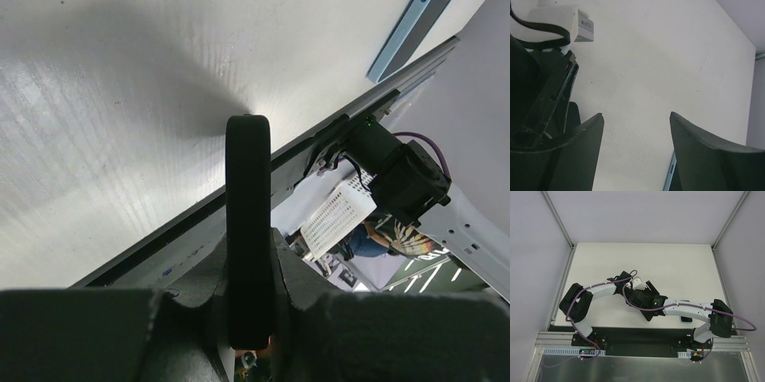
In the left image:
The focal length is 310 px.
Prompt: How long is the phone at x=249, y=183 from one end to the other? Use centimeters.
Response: 7.3

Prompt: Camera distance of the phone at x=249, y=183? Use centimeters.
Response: 9.8

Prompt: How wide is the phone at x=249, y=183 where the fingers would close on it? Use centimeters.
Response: 1.4

